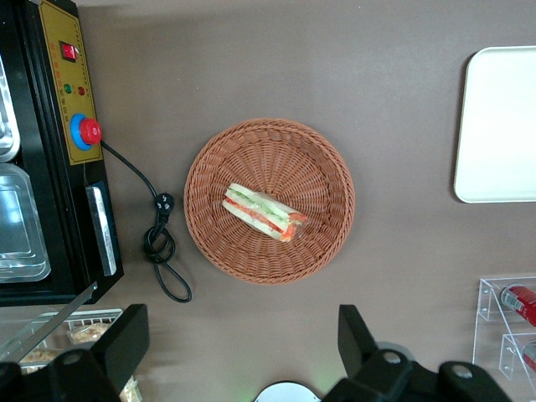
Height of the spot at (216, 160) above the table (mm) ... 29
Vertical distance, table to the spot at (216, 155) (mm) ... 34
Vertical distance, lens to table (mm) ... 595
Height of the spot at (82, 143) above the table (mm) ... 82
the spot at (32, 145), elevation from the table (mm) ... 140
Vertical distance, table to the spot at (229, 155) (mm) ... 16
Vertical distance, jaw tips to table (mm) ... 449
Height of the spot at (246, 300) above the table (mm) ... 0
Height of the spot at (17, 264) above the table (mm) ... 109
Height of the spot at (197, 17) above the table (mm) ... 0
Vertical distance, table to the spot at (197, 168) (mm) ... 53
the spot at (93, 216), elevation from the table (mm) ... 107
